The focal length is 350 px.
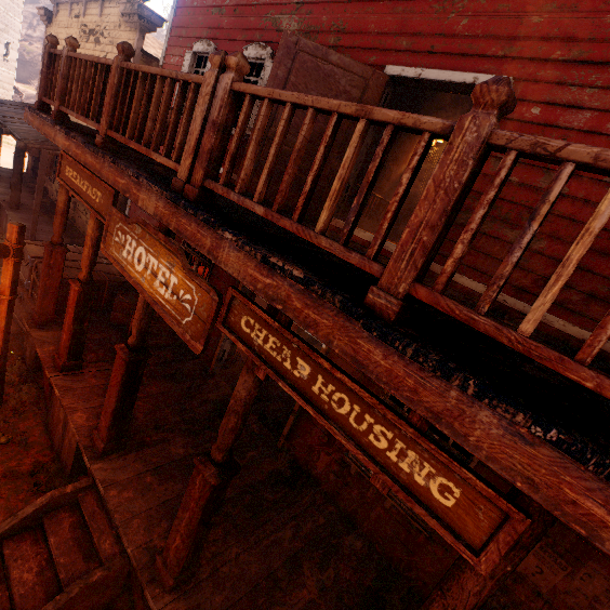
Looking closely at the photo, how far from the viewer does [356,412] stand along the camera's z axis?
176cm

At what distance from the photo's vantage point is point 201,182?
272 cm

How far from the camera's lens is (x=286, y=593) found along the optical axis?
13.5 ft

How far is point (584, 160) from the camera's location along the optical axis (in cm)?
130

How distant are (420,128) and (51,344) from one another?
23.8ft

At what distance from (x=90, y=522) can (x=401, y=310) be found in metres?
4.65

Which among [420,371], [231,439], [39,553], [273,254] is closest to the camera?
[420,371]

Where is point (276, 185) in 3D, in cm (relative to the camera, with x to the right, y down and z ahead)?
(-47, -190, 548)

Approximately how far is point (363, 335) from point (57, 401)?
5907 mm

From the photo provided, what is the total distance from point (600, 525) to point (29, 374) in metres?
8.49

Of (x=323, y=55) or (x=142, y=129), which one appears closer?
(x=142, y=129)

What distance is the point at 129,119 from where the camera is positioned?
3.68 m

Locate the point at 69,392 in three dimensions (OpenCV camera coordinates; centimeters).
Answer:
(-386, 142, 550)

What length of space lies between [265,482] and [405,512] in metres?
2.10

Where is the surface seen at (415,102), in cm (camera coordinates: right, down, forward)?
(242, -446, 772)

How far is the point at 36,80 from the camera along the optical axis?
43.0 metres

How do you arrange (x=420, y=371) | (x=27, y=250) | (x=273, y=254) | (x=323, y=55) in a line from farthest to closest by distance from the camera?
1. (x=27, y=250)
2. (x=323, y=55)
3. (x=273, y=254)
4. (x=420, y=371)

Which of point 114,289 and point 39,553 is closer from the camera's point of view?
point 39,553

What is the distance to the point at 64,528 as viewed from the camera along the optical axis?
4.05 metres

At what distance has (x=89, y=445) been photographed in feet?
15.8

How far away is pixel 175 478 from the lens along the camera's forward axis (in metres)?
4.88

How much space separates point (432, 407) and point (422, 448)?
223 mm

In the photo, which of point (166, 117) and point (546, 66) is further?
point (546, 66)
